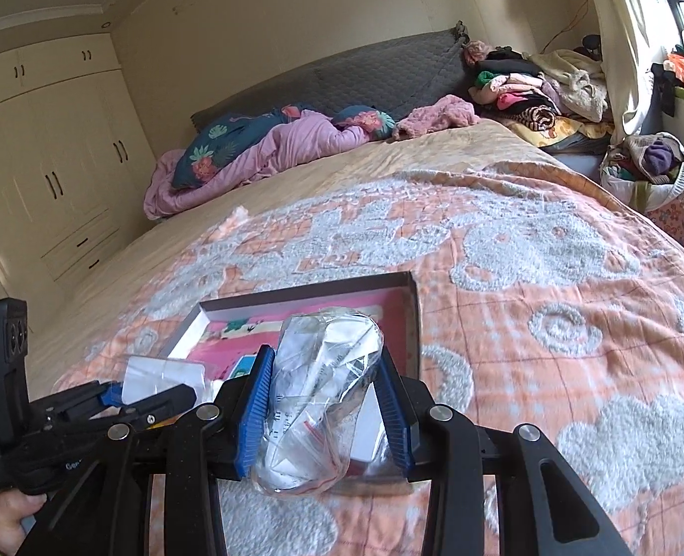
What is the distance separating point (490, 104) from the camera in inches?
51.47

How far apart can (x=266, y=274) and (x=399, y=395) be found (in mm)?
451

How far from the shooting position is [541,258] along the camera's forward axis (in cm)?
32.8

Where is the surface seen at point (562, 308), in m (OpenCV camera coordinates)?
(0.221, 0.029, 0.246)

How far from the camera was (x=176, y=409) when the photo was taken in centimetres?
15.4

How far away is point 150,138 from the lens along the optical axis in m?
2.34

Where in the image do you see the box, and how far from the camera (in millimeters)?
[306,293], 370 millimeters

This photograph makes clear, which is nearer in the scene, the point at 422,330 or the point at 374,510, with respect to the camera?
the point at 374,510

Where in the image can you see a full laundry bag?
(649, 170)

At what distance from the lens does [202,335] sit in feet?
1.31

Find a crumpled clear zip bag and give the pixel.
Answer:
(321,399)

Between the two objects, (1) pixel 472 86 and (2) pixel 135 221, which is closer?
(1) pixel 472 86

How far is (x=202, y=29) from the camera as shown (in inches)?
67.58

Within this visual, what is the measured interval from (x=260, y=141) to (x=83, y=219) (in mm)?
1615

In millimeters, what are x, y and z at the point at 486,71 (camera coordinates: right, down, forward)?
(794, -1099, 1231)

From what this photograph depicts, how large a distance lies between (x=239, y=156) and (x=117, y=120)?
1795 mm

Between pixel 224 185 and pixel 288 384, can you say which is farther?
pixel 224 185

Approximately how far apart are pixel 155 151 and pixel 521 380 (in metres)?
3.23

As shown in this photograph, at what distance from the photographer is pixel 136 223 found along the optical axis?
7.352 feet

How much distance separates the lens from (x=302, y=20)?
1626mm
